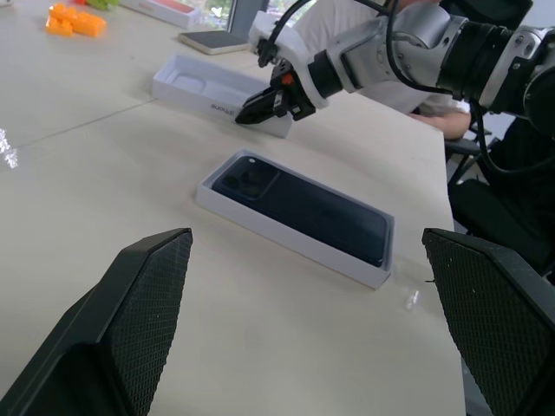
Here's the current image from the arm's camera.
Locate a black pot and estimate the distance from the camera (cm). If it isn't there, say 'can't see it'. can't see it
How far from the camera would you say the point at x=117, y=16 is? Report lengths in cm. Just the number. 58.8
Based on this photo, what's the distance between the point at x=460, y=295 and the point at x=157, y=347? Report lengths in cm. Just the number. 7.3
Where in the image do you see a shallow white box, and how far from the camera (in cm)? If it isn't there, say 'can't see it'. x=291, y=238, 26.9 centimetres
